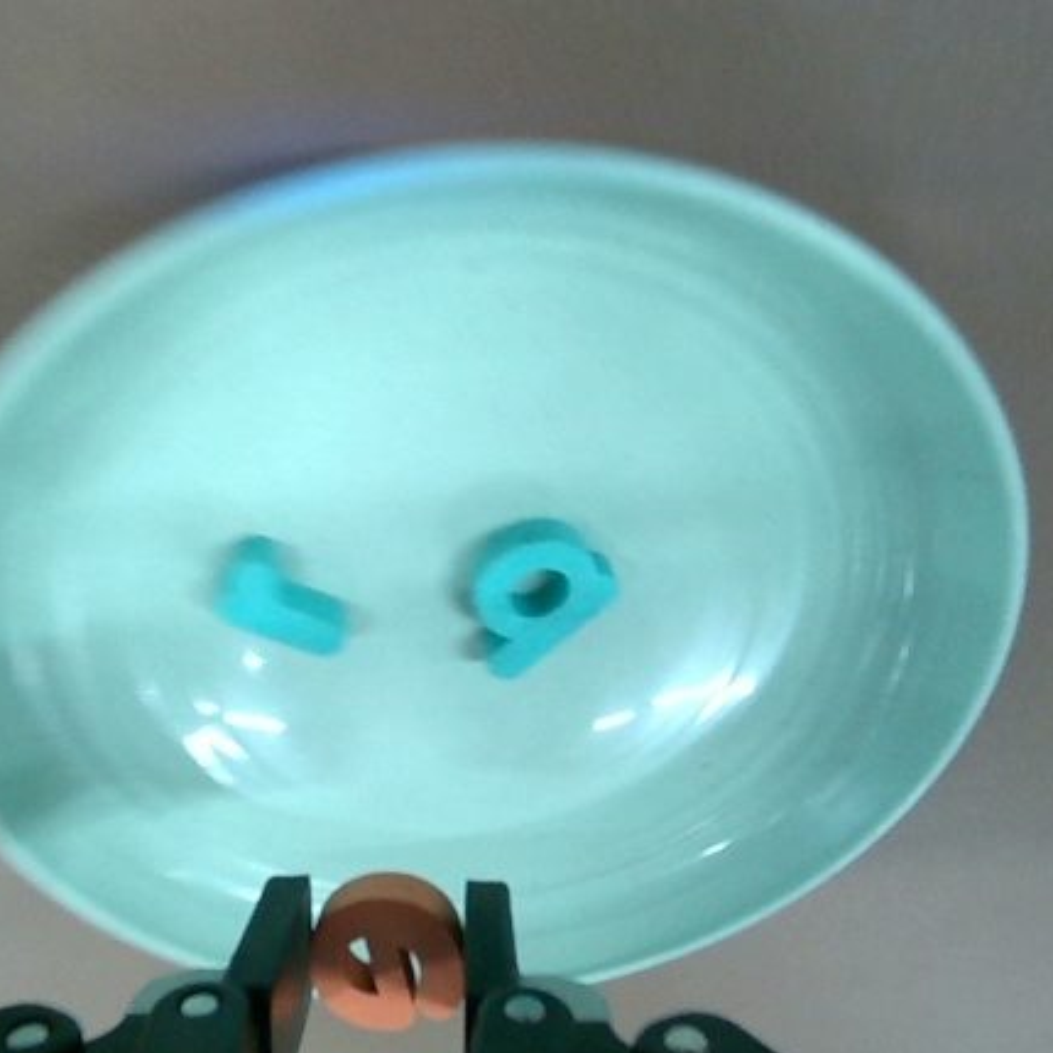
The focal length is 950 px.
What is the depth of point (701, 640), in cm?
19.8
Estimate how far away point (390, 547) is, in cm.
17.8
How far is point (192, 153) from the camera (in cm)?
13.7
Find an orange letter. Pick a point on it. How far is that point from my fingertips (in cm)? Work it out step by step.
Where the fingertips would meet: at (391, 936), depth ≈ 16.4 cm
Orange letter: at (393, 956), depth ≈ 14.7 cm
Forward = object depth - fingertip depth = 14.7 - 16.4 = -1.7 cm
Right of the fingertips ≈ 0.1 cm
Down from the fingertips ≈ -0.3 cm
Distance = √(forward² + right² + down²) = √((-1.7)² + 0.1² + (-0.3)²) = 1.7 cm
